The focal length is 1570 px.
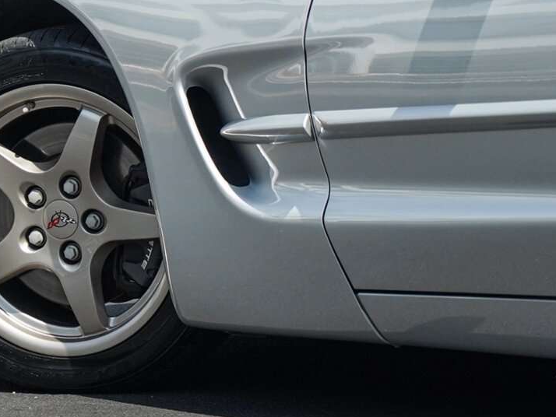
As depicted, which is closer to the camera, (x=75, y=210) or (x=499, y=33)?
(x=499, y=33)

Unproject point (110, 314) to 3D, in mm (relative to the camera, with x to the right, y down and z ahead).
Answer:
(-384, 243, 3596)

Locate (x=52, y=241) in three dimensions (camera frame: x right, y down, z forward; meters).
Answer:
(-0.51, 0.08, 3.55)

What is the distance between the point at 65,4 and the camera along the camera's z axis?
11.4 feet

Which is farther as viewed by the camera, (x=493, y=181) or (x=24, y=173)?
(x=24, y=173)

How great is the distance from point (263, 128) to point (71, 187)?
0.56 m

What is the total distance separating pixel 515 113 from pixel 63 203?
112cm

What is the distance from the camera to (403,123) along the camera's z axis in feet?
9.98

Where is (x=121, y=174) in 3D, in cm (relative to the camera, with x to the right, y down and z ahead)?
(-35, -8, 357)

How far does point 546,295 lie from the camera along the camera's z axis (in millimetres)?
2997

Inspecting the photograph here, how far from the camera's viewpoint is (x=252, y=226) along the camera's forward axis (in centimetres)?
323

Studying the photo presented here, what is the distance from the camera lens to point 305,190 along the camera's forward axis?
3.20 m

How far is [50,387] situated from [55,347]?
10 cm

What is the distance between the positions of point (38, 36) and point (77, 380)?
0.79 meters

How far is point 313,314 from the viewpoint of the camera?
10.6 ft

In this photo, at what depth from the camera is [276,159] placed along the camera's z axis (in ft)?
10.6

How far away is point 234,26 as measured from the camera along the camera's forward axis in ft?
10.5

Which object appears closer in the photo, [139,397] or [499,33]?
[499,33]

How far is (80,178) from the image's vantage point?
3.52 metres

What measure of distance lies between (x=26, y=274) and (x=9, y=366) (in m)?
0.22

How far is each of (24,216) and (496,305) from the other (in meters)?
1.14
